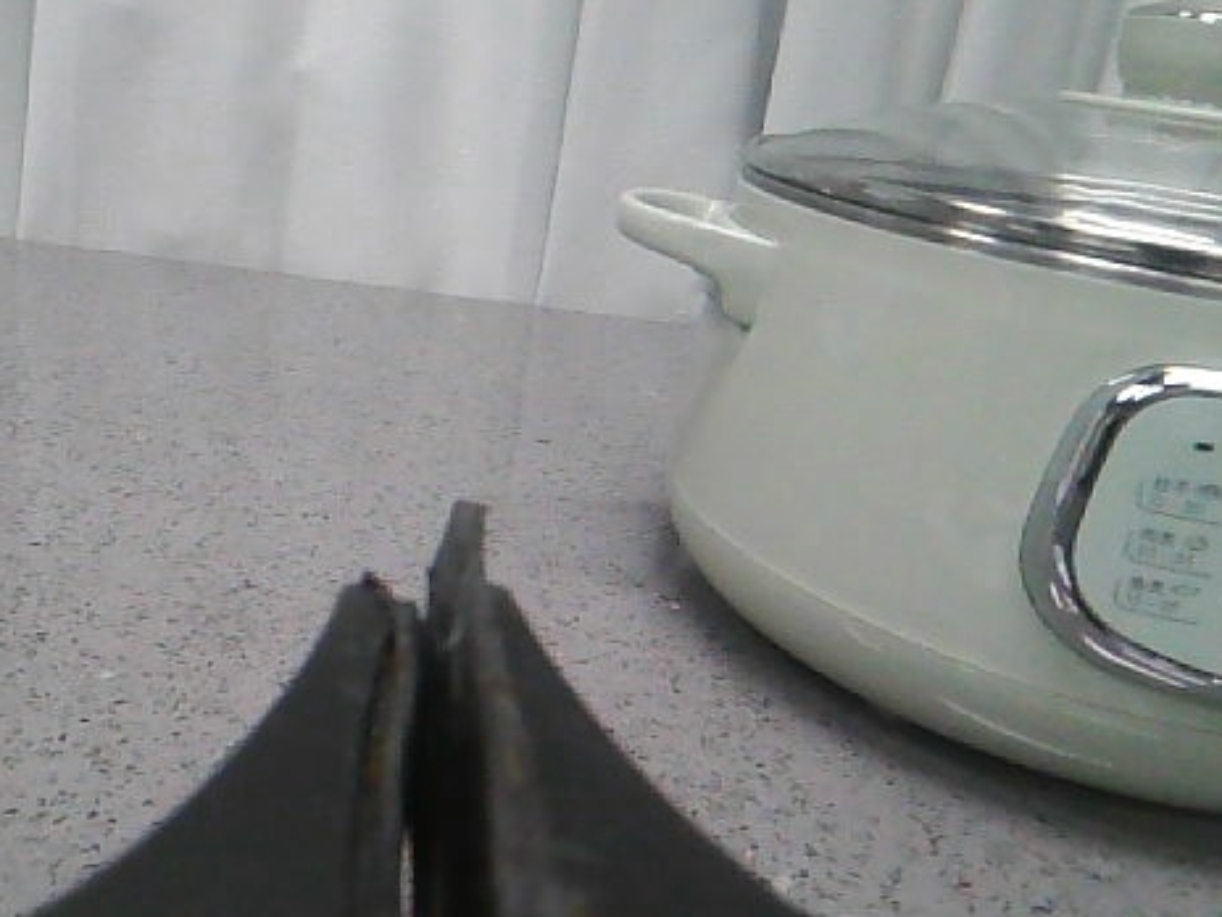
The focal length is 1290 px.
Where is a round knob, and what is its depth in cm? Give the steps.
Location: (1183, 51)
Endpoints: (1194, 101), (1205, 1)
Size in pixels = √((1205 - 1194)² + (101 - 1)²) = 101 px
Physical size ≈ 2.6 cm
Depth = focal length · physical size / size in pixels = 1290 · 2.6 / 101 = 33.2 cm
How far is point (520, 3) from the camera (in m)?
0.739
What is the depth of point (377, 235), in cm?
78.8
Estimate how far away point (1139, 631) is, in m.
0.282
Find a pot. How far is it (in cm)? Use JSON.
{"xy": [978, 459], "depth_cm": 30.0}
